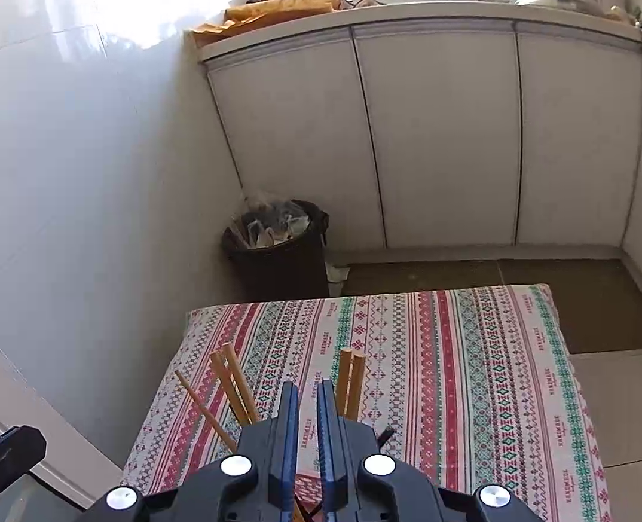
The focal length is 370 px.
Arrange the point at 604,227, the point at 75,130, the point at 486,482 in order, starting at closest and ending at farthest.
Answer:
1. the point at 486,482
2. the point at 75,130
3. the point at 604,227

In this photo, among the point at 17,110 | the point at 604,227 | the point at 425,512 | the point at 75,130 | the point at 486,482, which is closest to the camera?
the point at 425,512

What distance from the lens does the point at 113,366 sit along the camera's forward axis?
1.775 ft

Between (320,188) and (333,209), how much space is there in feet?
0.25

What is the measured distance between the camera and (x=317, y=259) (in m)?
0.94

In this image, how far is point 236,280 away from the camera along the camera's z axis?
101.1cm

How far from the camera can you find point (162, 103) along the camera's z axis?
715 millimetres

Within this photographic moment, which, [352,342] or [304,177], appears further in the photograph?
[304,177]

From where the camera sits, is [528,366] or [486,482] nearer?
[486,482]

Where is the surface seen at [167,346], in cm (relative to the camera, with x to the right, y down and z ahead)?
(-31.5, 17.0, 69.7)

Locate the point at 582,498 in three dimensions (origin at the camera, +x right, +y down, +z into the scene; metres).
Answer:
(0.286, 0.239, 0.256)

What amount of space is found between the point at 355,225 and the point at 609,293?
2.700 ft

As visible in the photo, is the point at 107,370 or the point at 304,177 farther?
the point at 304,177

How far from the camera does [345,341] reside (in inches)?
20.35

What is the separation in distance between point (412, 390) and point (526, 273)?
0.79 meters

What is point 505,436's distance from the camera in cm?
34.7

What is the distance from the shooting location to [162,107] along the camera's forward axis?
2.339 ft

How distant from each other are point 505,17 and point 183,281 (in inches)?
38.40

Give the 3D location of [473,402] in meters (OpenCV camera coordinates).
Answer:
(0.187, 0.166, 0.395)

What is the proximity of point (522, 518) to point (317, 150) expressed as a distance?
97.8 cm

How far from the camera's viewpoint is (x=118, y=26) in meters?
0.55

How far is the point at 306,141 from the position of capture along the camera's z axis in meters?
0.95

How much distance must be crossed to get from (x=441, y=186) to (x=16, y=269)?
95.8cm
